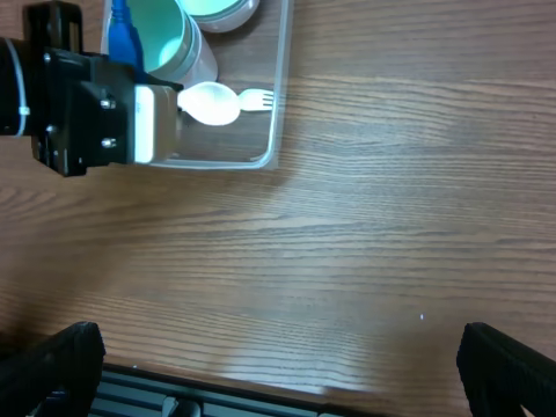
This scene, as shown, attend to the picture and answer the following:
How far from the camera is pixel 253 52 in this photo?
17.50 inches

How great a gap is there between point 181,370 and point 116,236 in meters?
0.18

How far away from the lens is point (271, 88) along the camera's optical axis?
439 millimetres

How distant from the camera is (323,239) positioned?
422mm

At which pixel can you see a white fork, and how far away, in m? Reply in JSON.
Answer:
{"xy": [260, 99], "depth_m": 0.425}

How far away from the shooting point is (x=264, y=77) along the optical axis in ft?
1.45

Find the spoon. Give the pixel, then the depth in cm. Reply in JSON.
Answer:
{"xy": [211, 104], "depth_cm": 30.5}

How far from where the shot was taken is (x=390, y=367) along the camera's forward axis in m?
0.40

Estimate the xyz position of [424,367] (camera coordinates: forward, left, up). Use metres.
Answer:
(0.396, -0.155, -0.168)

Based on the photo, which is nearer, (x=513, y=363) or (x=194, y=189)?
(x=513, y=363)

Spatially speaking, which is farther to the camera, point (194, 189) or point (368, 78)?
point (194, 189)

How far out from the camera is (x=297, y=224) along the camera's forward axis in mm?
428

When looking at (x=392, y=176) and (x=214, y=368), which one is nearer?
(x=392, y=176)

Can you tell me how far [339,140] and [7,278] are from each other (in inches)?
18.44

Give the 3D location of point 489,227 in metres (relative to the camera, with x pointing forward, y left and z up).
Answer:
(0.391, -0.220, -0.020)

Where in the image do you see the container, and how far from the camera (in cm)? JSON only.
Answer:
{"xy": [277, 127], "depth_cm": 43.2}

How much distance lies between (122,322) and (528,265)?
0.46 m

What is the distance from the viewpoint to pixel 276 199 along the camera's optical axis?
1.421 feet

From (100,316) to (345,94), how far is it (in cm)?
40.2

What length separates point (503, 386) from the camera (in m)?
0.08
